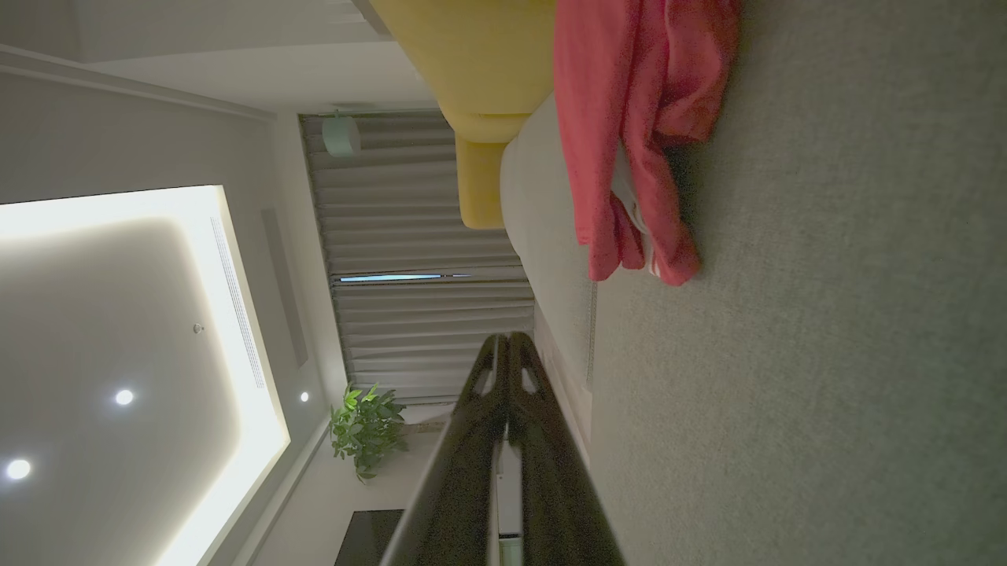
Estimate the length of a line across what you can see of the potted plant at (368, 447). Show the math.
Physical span ≈ 71.7 cm
Endpoints: (363, 395), (372, 477)
Span in the image = √((372 - 363)² + (477 - 395)²) = 82 px
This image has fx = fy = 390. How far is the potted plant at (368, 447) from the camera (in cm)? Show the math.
Distance from the camera = focal length · physical span / span in the image = 390 · 71.7 / 82 = 341.0 cm
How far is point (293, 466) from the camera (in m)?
3.412
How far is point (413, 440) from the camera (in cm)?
377.7
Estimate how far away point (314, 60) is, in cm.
171.0
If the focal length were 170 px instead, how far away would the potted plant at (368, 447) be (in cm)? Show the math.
Distance from the camera = focal length · physical span / span in the image = 170 · 71.7 / 82 = 148.6 cm
